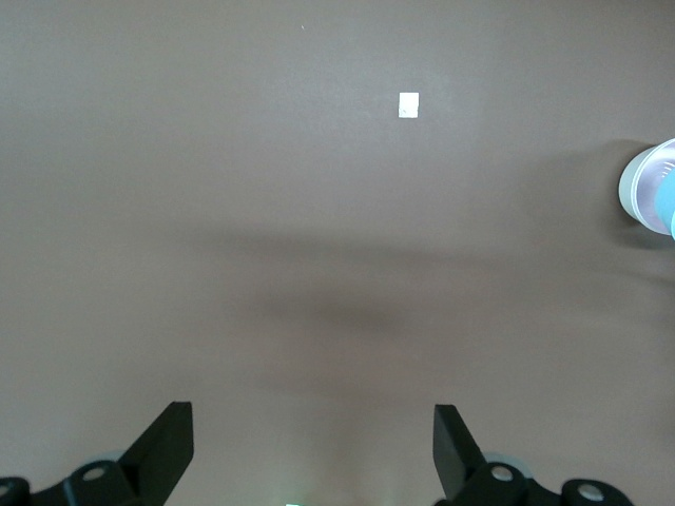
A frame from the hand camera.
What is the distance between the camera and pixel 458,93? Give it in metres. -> 0.515 metres.
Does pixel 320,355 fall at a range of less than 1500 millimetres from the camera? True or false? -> True.
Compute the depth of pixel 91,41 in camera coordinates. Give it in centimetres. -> 51.1 centimetres.
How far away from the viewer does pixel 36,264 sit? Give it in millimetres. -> 588 millimetres.
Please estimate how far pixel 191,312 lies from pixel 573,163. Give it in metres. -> 0.566 metres.
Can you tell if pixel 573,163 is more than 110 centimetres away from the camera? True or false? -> False.
